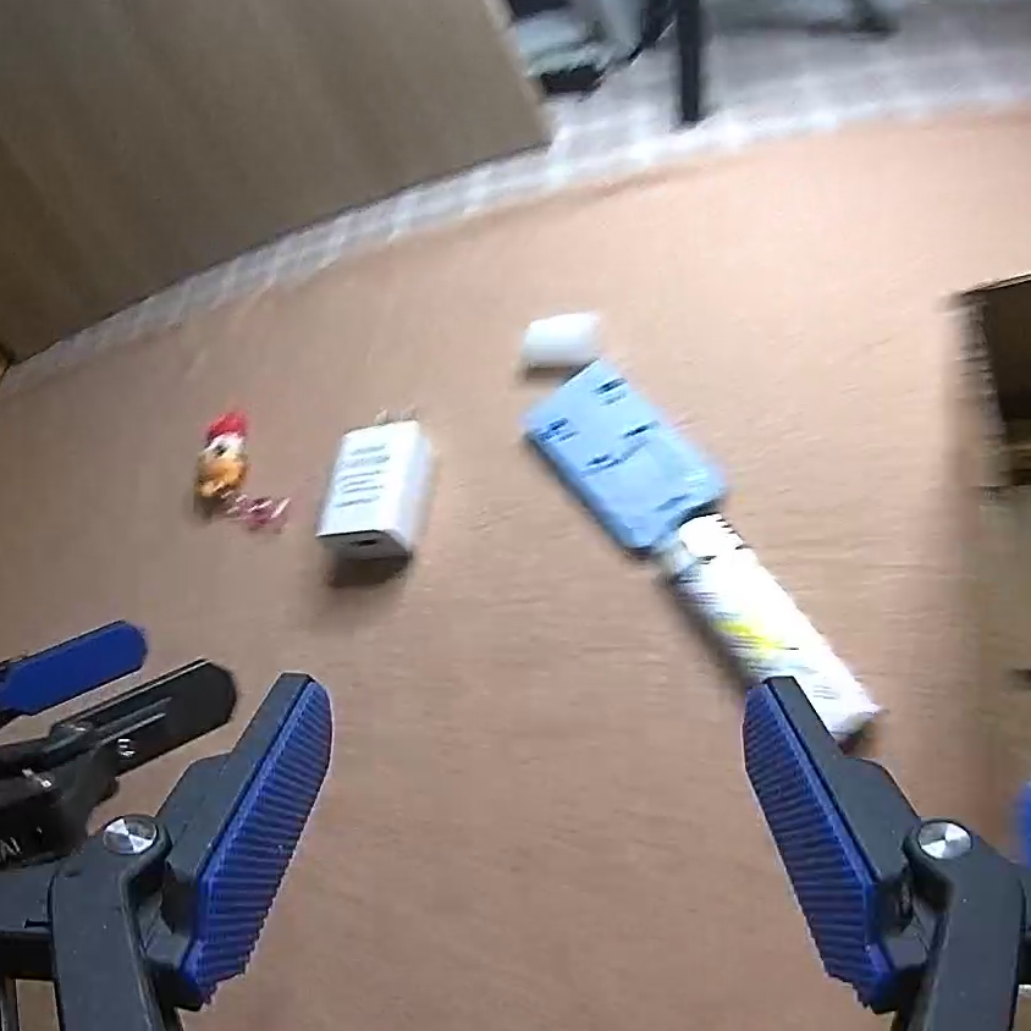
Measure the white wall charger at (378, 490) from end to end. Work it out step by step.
Physical size: about 5.4 cm
Edge pixels: (362, 558), (396, 422)
Size in the image = sqrt((396 - 362)^2 + (558 - 422)^2) = 140 px
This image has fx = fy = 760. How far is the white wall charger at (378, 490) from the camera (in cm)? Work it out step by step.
Distance = focal length * physical size / size in the image = 760 * 5.4 / 140 = 29.3 cm
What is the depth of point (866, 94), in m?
0.33
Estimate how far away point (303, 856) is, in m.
0.23
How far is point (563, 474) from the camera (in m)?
0.27
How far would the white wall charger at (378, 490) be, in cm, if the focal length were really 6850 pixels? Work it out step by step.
Distance = focal length * physical size / size in the image = 6850 * 5.4 / 140 = 264.2 cm
